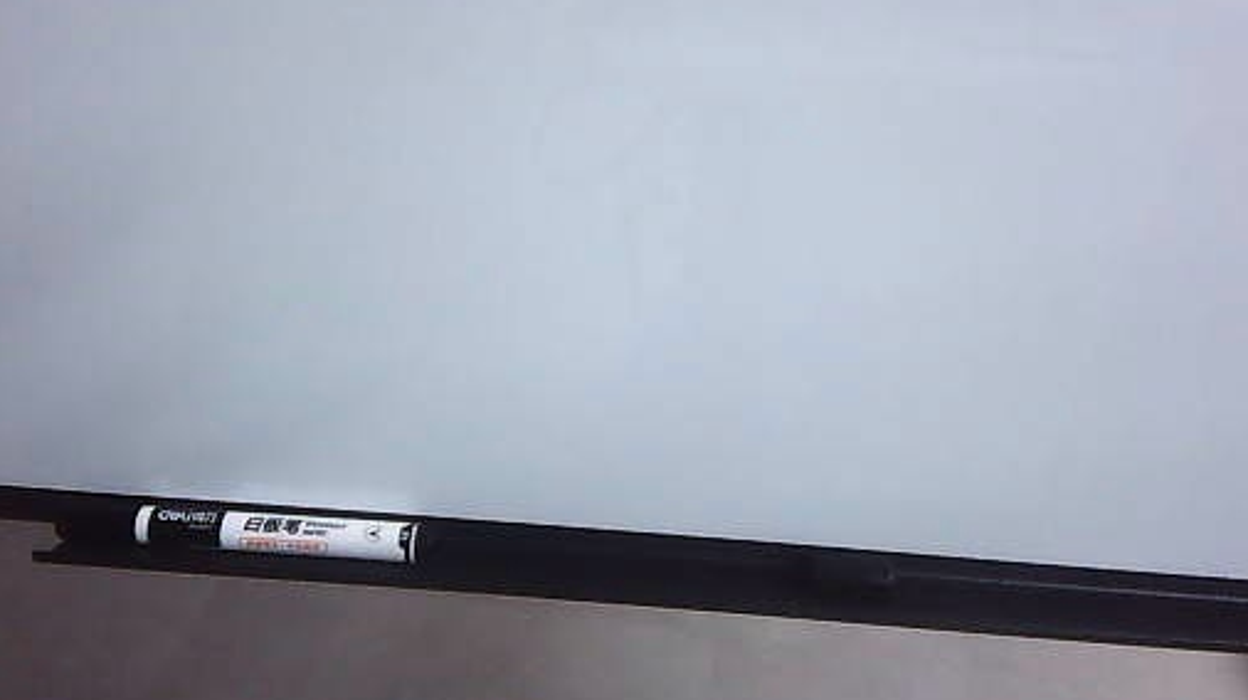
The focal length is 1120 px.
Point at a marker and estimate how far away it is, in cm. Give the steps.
Location: (166, 526)
Edge pixels: (133, 523), (411, 541)
Size in the image = √((411 − 133)² + (541 − 523)²) = 279 px
Actual size ≈ 11.3 cm
Distance = focal length × actual size / size in the image = 1120 × 11.3 / 279 = 45.4 cm
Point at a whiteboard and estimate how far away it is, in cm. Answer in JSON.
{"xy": [795, 146], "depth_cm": 37.3}
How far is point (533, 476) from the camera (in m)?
0.44
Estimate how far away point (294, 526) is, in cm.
44.6
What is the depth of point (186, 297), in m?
0.42
